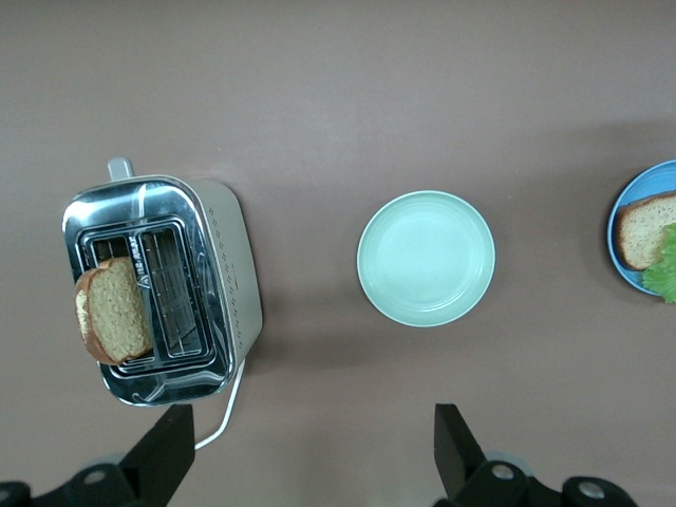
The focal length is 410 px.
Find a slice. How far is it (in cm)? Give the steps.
Location: (111, 316)
Opposite edges: (98, 267), (123, 361)
Apparent size = √((123 − 98)² + (361 − 267)²) = 97 px
Actual size ≈ 10.0 cm
Depth = focal length × actual size ÷ apparent size = 410 × 10.0 ÷ 97 = 42.3 cm
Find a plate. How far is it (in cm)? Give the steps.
Location: (426, 254)
Opposite edges: (357, 258), (494, 258)
Apparent size = 494 − 357 = 137 px
Actual size ≈ 19.9 cm
Depth = focal length × actual size ÷ apparent size = 410 × 19.9 ÷ 137 = 59.6 cm
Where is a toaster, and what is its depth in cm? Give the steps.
Location: (180, 229)
Opposite edges: (141, 177), (194, 399)
Apparent size = √((194 − 141)² + (399 − 177)²) = 228 px
Actual size ≈ 24.5 cm
Depth = focal length × actual size ÷ apparent size = 410 × 24.5 ÷ 228 = 44.1 cm
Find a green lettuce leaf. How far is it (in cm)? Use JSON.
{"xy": [660, 275], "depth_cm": 58.6}
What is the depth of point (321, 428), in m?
0.655
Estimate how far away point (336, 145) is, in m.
0.585
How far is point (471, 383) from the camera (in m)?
0.642
